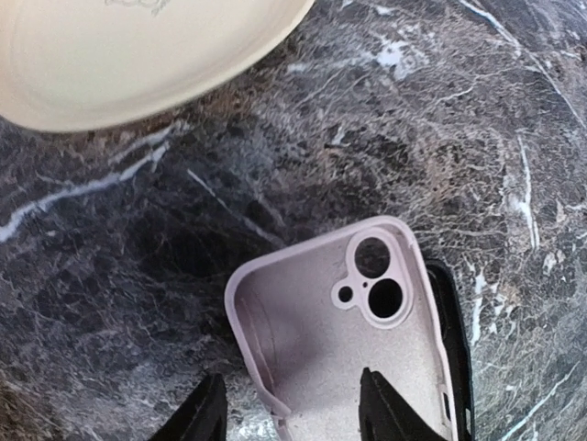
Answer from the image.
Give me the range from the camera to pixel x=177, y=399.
12.2 cm.
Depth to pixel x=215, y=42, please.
13.0 cm.
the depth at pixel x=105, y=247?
12.4 cm.
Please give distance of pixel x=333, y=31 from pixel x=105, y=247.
15.6 cm.
